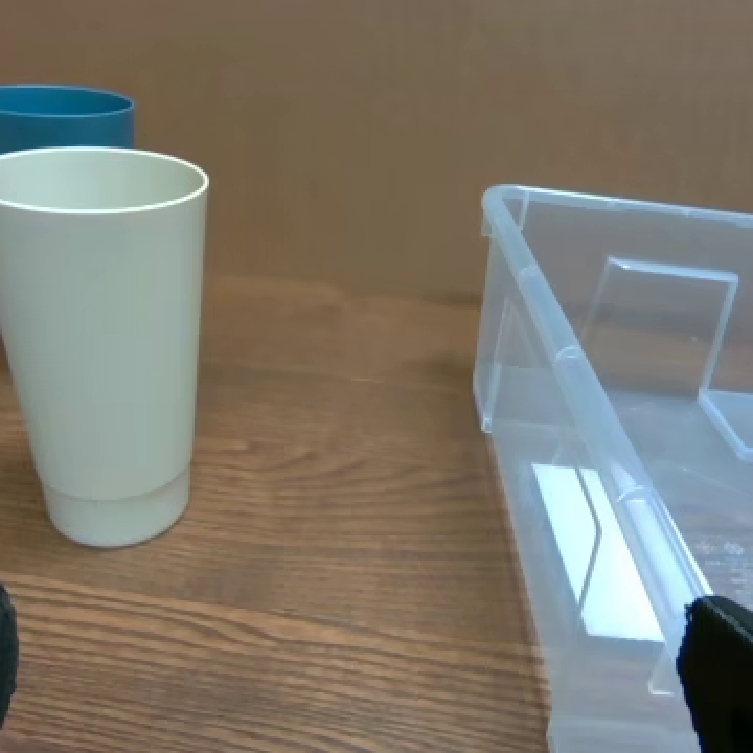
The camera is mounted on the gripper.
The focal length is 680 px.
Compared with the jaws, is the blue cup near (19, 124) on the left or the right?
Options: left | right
left
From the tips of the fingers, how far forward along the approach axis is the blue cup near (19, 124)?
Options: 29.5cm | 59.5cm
29.5cm
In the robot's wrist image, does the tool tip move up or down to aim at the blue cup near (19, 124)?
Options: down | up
up
